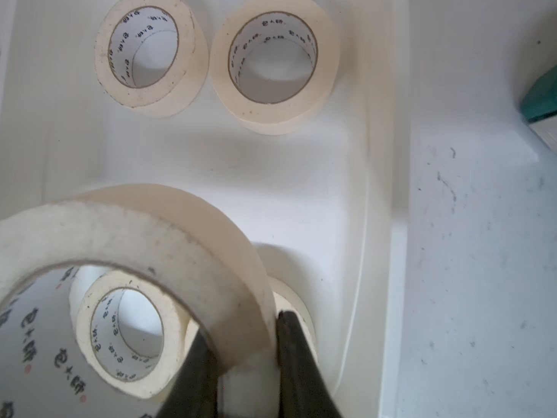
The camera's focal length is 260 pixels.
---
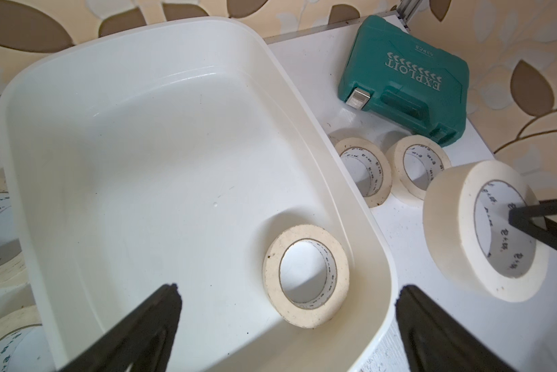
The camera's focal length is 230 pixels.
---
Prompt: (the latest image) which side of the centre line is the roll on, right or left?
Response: right

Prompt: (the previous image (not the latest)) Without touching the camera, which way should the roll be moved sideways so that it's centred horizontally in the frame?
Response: right

